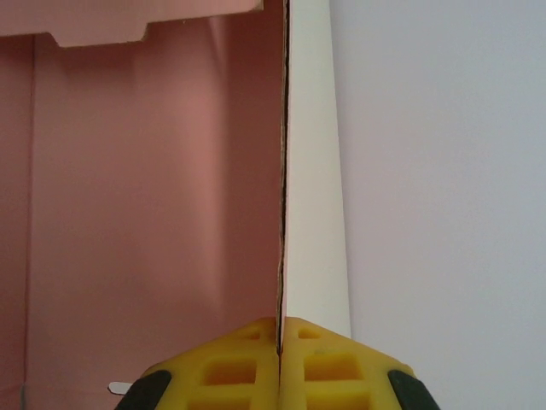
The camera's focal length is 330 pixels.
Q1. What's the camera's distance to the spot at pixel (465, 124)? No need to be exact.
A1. 0.44 m.

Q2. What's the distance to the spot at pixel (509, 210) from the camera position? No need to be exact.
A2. 0.44 m.

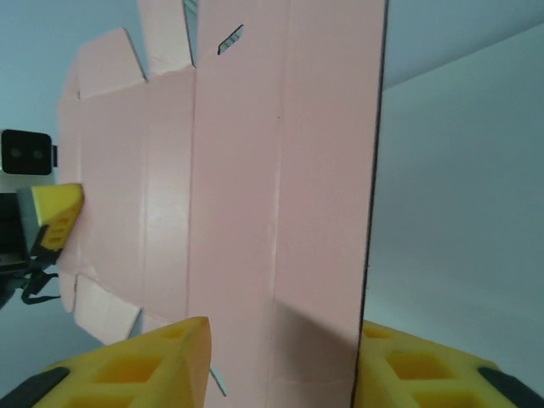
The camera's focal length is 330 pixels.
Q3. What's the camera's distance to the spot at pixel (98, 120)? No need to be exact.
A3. 0.25 m.

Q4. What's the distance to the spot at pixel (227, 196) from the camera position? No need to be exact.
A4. 0.13 m.

